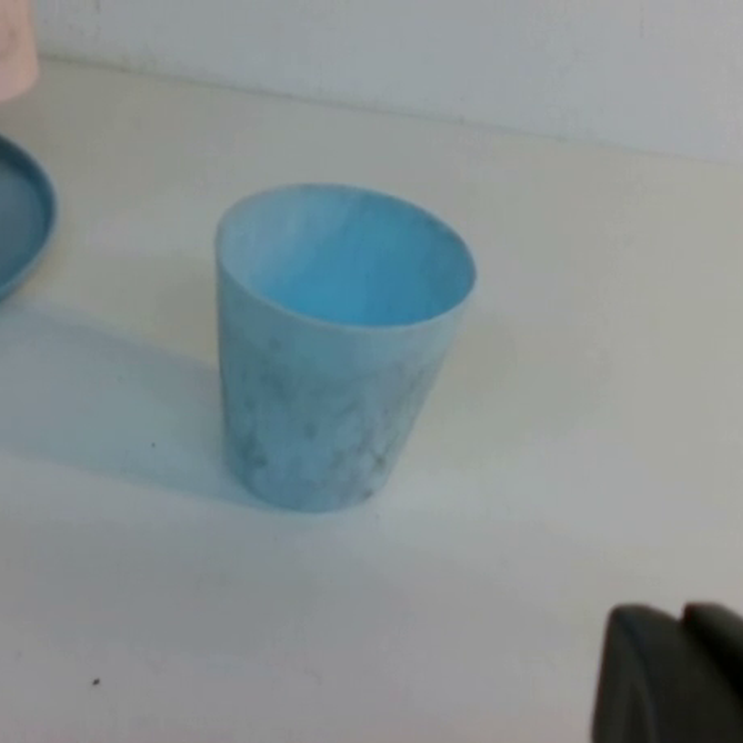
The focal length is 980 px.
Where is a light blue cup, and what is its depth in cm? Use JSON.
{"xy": [347, 283], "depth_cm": 34.5}
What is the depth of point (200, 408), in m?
0.364
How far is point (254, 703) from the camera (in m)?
0.277
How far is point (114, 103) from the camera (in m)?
0.534
